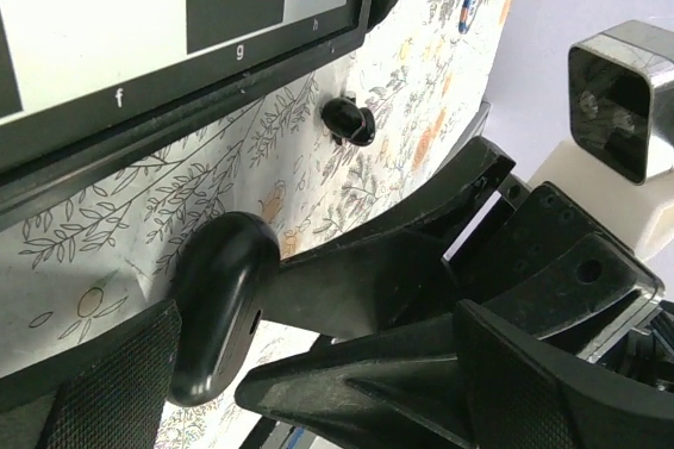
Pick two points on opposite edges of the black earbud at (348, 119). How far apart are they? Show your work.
Physical span ≈ 1.8 cm
Edge pixels: (348, 98), (348, 141)
Span in pixels = 141 - 98 = 43 px
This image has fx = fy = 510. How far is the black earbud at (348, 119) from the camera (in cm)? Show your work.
Depth = focal length · physical span / span in pixels = 510 · 1.8 / 43 = 21.3 cm
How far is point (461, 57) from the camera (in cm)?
42.0
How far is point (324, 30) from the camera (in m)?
0.146
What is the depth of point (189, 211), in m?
0.158
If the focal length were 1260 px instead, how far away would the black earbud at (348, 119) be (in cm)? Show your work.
Depth = focal length · physical span / span in pixels = 1260 · 1.8 / 43 = 52.7 cm
